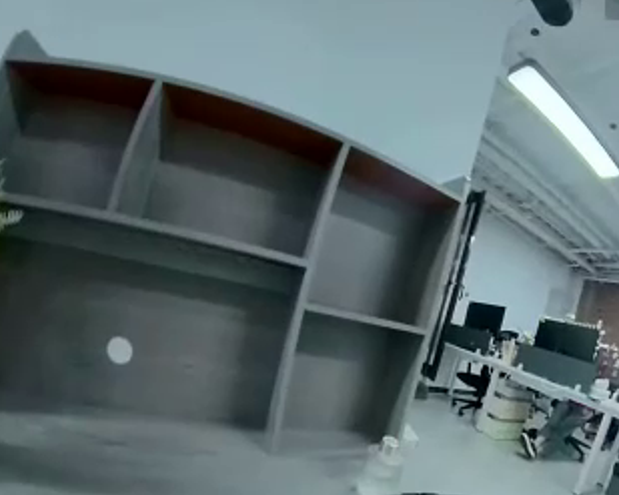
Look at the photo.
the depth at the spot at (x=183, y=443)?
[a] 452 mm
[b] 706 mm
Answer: a
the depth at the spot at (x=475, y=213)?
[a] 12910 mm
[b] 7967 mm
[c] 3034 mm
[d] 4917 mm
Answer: c
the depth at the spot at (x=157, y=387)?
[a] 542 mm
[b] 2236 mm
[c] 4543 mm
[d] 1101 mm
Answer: a
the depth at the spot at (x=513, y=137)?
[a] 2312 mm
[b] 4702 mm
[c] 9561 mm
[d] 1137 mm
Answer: a
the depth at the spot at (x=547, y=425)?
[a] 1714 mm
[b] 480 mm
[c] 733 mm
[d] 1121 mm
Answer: a
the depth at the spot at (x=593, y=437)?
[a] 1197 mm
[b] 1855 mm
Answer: b
